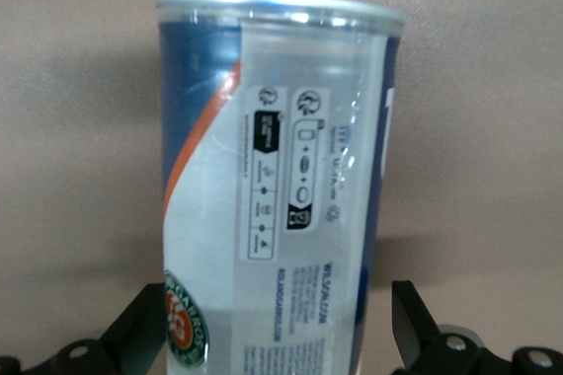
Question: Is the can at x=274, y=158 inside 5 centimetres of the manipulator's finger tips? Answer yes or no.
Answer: No

